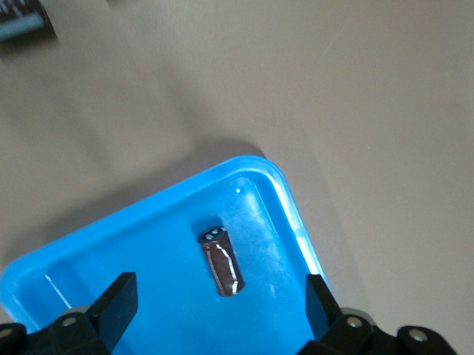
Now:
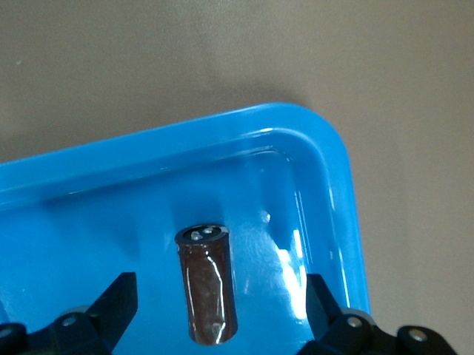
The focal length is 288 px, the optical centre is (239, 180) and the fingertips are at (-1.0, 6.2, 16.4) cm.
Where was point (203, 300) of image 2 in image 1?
[221, 271]
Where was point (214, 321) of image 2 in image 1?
[230, 281]
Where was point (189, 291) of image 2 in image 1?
[213, 268]
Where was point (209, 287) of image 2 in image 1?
[224, 263]
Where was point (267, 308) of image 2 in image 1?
[260, 268]
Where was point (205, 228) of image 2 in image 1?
[213, 230]
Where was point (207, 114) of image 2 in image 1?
[197, 172]
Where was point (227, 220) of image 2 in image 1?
[224, 223]
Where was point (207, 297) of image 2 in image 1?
[223, 269]
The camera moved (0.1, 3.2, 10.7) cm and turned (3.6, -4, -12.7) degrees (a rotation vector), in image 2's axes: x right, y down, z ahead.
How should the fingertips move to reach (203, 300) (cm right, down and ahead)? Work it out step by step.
Same point in image 1: (221, 271)
Lens distortion: small
With the camera's turn undone = (221, 271) rotated by (-3.6, 4, 12.7) degrees = (219, 287)
Parallax in x = 219 − 203 = 16 px
Pixels from centre = 219 − 239 = -20 px
Depth = (focal length × move right − pixels from centre × move ahead) / parallax = (288 × 0.1 − (-20) × 10.7) / 16 = (28.8 − (-214)) / 16 = 242.8 / 16 = 15.2 cm
Right of the camera = (x − centre x) × depth / focal length = (203 − 239) × 15.2 / 288 = -1.9 cm
Down from the camera = (y − centre y) × depth / focal length = (300 − 180) × 15.2 / 288 = 6.3 cm
From the fingertips = (right, down, depth) − fingertips = (-1.9, 6.3, 15.2) − (-1.0, 6.2, 16.4) = (-0.9, 0.1, -1.2) cm
Would the fingertips close on that exact spot? yes
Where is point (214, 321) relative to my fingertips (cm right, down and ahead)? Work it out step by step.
Same point in image 1: (230, 281)
Lens distortion: small
With the camera's turn undone = (230, 281) rotated by (-3.6, 4, 12.7) degrees = (225, 299)
Parallax in y = 299 − 321 = -22 px
Pixels from centre = 299 − 180 = 119 px
Depth = (focal length × move down − pixels from centre × move ahead) / parallax = (288 × 3.2 − 119 × 10.7) / (-22) = (921.6 − 1273.3) / (-22) = -351.7 / (-22) = 16.0 cm
Right of the camera = (x − centre x) × depth / focal length = (214 − 239) × 16.0 / 288 = -1.4 cm
Down from the camera = (y − centre y) × depth / focal length = (321 − 180) × 16.0 / 288 = 7.8 cm
From the fingertips = (right, down, depth) − fingertips = (-1.4, 7.8, 16.0) − (-1.0, 6.2, 16.4) = (-0.4, 1.6, -0.4) cm
Would the fingertips close on that exact spot? maybe
